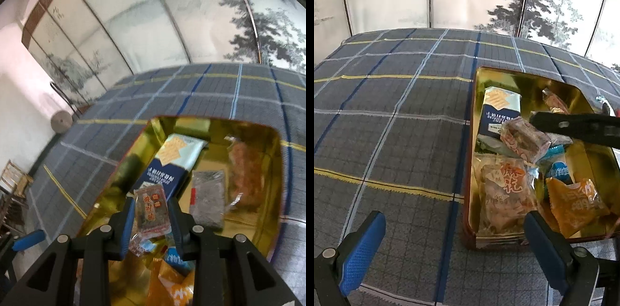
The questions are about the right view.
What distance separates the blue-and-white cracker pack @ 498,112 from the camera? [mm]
roughly 246 mm
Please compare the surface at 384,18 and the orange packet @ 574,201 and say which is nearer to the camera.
the orange packet @ 574,201
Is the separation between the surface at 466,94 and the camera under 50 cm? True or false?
true
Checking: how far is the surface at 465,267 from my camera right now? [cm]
roughly 14.9 cm
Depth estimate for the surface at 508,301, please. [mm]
roughly 130 mm
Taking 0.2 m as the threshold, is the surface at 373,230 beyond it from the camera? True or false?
false
